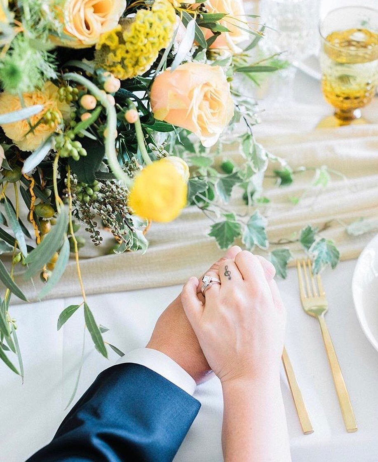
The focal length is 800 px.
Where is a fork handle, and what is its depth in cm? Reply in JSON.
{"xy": [338, 379], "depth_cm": 83.1}
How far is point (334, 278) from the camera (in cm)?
93.2
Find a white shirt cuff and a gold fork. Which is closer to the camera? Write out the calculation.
White shirt cuff: pixel (161, 367), depth ≈ 79.0 cm
Gold fork: pixel (319, 311), depth ≈ 89.3 cm
Comparison: 79.0 < 89.3
Answer: white shirt cuff
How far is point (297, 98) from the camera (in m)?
1.176
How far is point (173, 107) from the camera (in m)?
0.693
